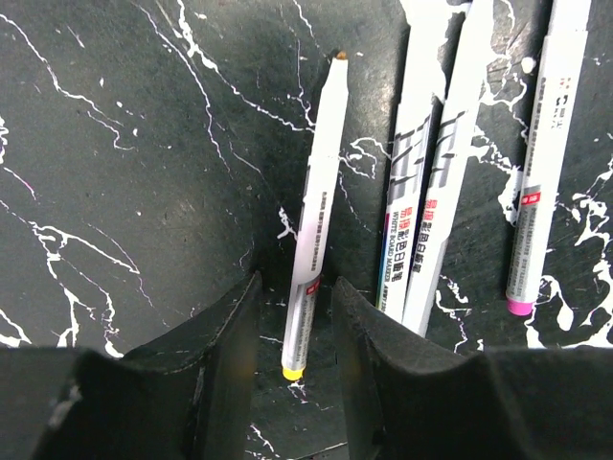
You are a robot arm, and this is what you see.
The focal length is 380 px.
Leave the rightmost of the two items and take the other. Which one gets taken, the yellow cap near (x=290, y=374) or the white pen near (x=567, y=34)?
the yellow cap
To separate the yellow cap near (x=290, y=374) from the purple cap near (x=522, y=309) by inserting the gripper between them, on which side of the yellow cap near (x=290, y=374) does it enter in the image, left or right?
right
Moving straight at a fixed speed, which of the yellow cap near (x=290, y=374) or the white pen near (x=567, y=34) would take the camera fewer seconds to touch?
the white pen
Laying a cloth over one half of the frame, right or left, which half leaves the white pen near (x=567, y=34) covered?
right
